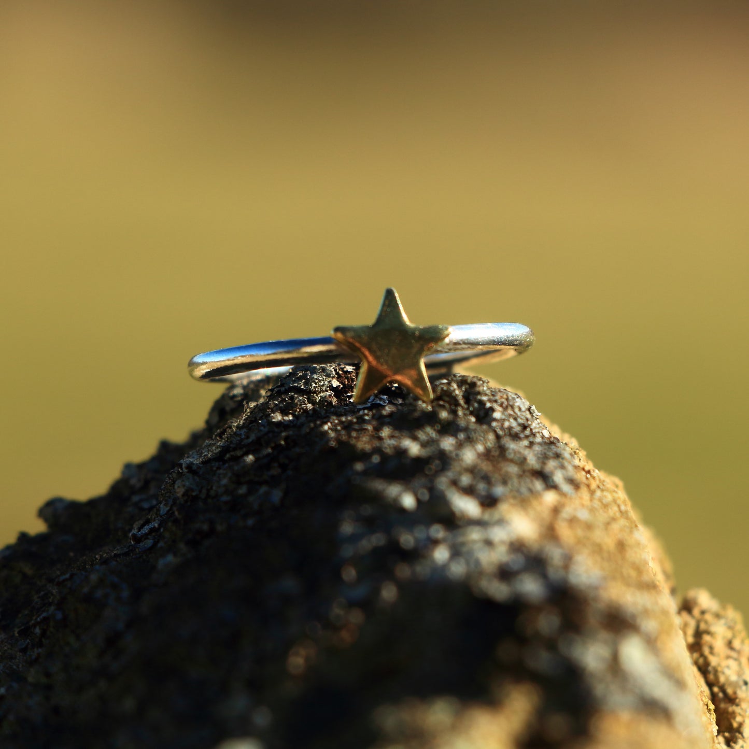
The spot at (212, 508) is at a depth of 0.055 m.
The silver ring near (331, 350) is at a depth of 0.064 m.
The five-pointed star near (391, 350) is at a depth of 0.061 m.
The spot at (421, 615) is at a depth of 0.046 m.
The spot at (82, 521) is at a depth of 0.069 m.
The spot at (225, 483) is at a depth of 0.056 m.
